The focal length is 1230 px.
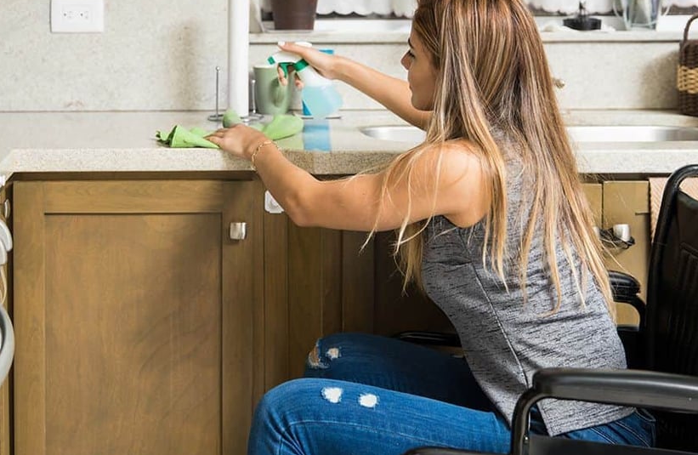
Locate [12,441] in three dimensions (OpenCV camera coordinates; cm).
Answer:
(-62, 39, 223)

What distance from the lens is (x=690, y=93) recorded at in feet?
8.81

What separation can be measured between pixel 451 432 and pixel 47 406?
91cm

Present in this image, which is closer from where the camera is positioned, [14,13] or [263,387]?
[263,387]

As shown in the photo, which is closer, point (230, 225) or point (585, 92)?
point (230, 225)

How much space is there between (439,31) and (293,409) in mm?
579

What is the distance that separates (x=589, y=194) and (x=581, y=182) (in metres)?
0.09

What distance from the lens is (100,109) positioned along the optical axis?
2.78m

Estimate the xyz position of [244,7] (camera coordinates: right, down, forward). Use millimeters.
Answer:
(-218, -458, 2562)

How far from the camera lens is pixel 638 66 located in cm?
283

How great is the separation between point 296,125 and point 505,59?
24.1 inches

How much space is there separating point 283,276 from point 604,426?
725mm

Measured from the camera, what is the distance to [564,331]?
1.72m

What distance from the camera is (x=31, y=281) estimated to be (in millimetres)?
2191

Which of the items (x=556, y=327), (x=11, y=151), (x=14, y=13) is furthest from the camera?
(x=14, y=13)

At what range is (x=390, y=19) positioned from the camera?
2988 mm

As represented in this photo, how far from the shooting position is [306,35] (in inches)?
111

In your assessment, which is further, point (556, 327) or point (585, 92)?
point (585, 92)

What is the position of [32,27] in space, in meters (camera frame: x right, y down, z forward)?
(-0.71, -0.45, 2.75)

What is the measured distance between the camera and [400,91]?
2.31 meters

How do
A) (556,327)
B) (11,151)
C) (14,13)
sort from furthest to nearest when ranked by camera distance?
(14,13) → (11,151) → (556,327)

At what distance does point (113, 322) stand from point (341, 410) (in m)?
0.72

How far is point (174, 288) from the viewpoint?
7.23ft
